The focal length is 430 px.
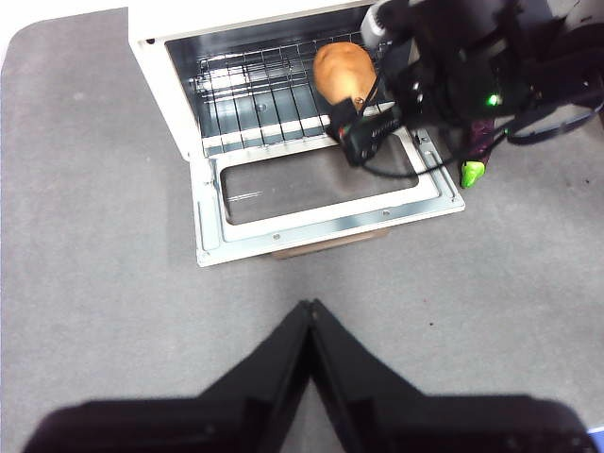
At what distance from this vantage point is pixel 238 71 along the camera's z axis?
60.0 cm

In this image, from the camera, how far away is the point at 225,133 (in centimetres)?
53.6

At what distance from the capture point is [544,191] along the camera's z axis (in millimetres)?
518

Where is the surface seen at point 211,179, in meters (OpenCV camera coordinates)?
(-0.114, -0.056, 0.504)

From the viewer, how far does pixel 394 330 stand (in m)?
0.444

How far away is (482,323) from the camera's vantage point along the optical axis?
0.443 meters

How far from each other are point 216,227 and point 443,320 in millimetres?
260

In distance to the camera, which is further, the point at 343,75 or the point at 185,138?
the point at 185,138

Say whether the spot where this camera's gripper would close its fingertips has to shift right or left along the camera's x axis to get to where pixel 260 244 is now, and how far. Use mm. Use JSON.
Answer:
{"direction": "left", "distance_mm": 53}

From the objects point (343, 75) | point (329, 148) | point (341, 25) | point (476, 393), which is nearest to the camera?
point (476, 393)

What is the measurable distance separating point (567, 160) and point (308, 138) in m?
0.326

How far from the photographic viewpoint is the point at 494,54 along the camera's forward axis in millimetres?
283

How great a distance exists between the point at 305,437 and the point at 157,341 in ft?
0.593

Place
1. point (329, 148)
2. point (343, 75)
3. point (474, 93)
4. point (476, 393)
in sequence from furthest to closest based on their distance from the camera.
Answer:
point (329, 148) → point (343, 75) → point (476, 393) → point (474, 93)

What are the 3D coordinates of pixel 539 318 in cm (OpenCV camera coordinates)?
(23.6, 9.4, 44.3)

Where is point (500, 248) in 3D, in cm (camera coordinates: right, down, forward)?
(21.5, 2.4, 48.4)

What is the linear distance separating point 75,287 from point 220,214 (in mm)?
185

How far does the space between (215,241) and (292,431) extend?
1.240 feet

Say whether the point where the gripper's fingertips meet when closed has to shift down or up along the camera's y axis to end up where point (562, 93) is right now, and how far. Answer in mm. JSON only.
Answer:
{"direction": "up", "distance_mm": 114}

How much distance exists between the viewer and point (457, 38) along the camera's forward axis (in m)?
0.295

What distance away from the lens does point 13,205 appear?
55.1cm

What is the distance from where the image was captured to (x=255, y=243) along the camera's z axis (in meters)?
0.454

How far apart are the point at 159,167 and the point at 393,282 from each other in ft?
1.112

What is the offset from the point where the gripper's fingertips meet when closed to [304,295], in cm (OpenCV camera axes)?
(-0.6, 4.6, 34.7)

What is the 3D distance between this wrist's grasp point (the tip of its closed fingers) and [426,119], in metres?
0.279

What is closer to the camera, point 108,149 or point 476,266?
point 476,266

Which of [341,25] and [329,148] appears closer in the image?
[329,148]
